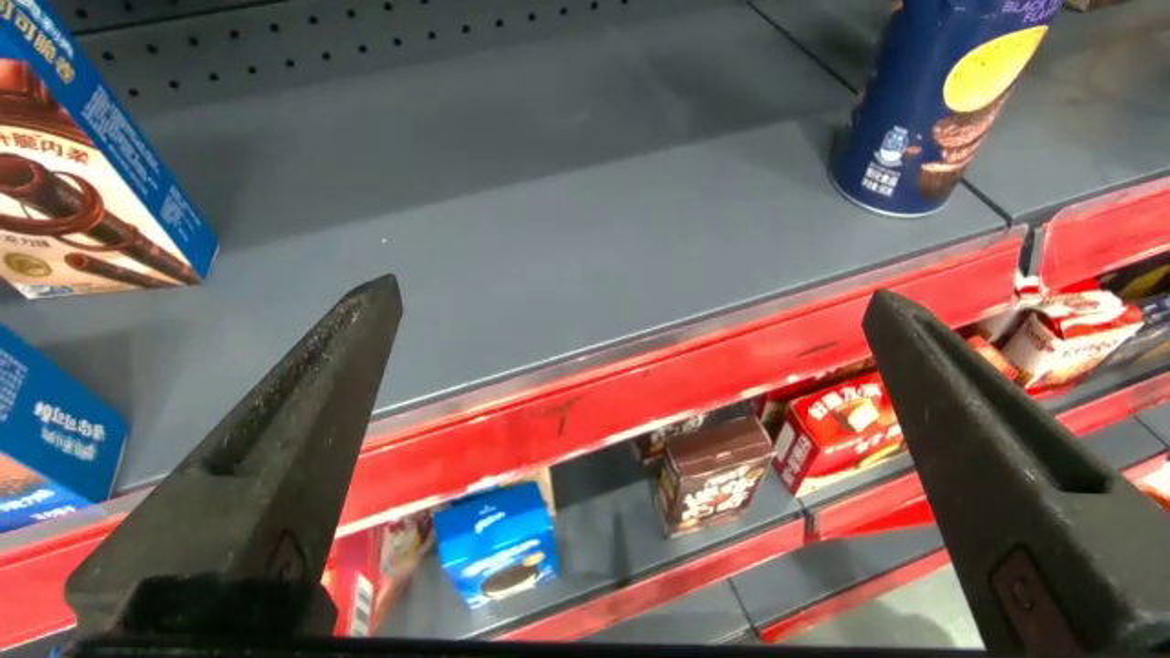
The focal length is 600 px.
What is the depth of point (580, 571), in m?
0.614
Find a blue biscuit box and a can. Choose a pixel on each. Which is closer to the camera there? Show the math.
Blue biscuit box: pixel (494, 529), depth ≈ 51.3 cm
Can: pixel (960, 44), depth ≈ 26.9 cm
Comparison: 26.9 < 51.3
Answer: can
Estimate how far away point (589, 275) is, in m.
0.311
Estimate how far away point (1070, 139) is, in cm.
38.0
